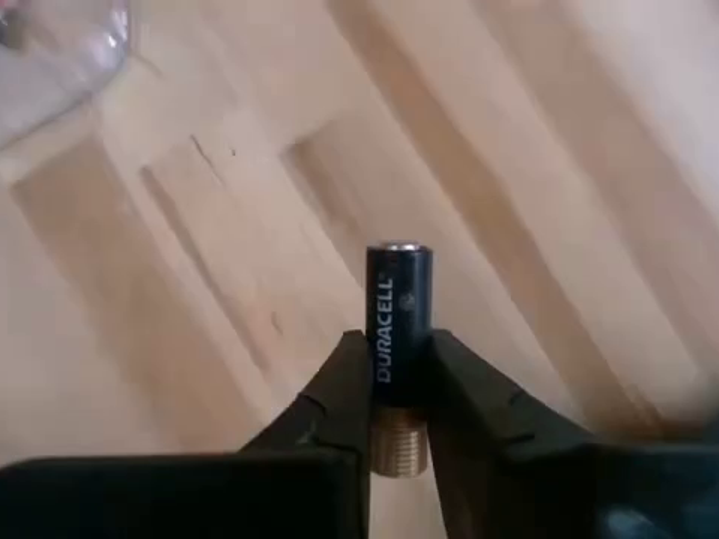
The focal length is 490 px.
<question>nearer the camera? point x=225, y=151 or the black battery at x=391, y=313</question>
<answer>The black battery at x=391, y=313 is closest.</answer>
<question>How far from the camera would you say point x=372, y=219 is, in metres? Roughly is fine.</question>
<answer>Point x=372, y=219 sits about 0.17 metres away.</answer>
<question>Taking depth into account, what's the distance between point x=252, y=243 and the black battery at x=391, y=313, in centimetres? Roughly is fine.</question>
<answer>Straight line: 9 centimetres.</answer>
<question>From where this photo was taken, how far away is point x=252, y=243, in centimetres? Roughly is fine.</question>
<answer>Close to 17 centimetres.</answer>
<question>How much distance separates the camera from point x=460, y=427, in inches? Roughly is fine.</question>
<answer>Point x=460, y=427 sits about 3 inches away.</answer>
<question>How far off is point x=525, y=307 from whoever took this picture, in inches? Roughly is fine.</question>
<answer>Roughly 7 inches from the viewpoint.</answer>
